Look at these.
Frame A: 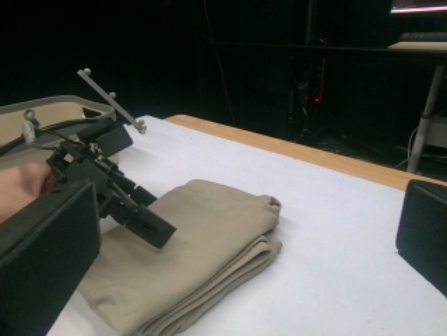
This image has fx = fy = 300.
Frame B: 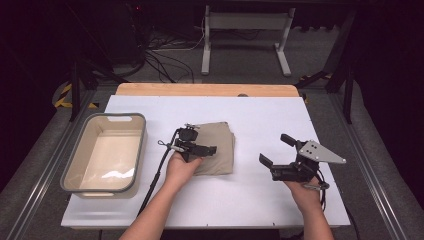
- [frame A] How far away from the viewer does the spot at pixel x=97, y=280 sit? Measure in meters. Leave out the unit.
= 0.26
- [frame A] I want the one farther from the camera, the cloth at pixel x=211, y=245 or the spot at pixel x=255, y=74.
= spot at pixel x=255, y=74
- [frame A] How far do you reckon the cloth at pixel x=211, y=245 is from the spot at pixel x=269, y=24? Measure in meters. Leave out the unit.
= 1.87
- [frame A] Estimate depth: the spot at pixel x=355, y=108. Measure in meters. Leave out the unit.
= 2.07
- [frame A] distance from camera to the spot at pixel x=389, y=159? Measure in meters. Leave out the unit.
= 1.96
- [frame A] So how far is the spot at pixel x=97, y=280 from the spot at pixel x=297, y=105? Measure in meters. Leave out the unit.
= 1.89
